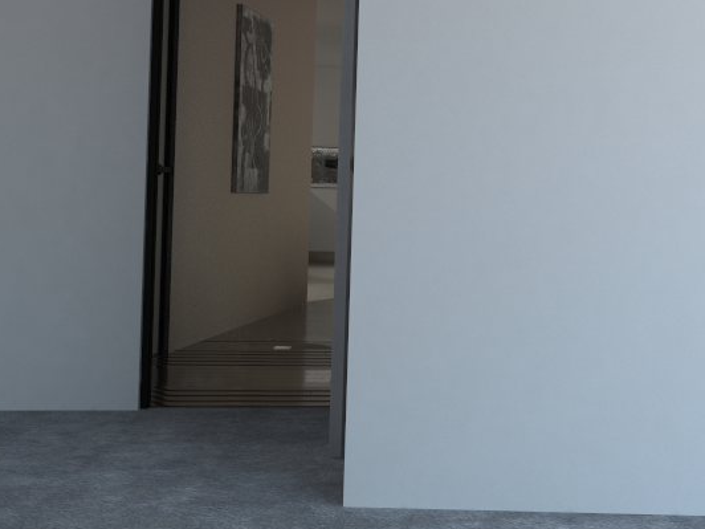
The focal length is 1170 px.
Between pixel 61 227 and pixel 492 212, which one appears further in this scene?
pixel 61 227

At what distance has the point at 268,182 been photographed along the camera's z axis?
8.20 metres

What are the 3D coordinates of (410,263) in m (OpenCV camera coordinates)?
(0.16, 0.00, 3.27)

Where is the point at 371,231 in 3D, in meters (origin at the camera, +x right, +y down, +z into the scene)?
(0.05, -0.09, 3.28)

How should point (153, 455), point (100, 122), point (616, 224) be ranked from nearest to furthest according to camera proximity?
point (616, 224) → point (153, 455) → point (100, 122)

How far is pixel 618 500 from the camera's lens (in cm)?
320

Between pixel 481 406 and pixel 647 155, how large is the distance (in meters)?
0.83

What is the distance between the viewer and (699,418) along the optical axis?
10.3 ft

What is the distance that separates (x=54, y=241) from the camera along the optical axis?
4813 mm

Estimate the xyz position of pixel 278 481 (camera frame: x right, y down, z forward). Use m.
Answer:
(-0.21, 0.64, 3.64)

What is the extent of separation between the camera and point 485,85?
3.21 m

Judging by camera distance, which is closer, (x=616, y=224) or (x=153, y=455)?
(x=616, y=224)

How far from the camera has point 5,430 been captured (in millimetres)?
4464

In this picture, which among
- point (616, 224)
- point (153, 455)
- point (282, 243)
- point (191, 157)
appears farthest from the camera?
point (282, 243)

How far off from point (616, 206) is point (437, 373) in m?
0.68

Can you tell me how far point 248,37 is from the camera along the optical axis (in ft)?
24.9

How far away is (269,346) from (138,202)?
216cm

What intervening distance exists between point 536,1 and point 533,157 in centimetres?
43

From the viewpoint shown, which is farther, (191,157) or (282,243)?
(282,243)

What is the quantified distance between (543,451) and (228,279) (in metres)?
4.50

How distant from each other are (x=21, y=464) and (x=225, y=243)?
360 cm

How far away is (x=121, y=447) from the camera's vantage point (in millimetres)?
4153

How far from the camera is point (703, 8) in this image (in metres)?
3.08
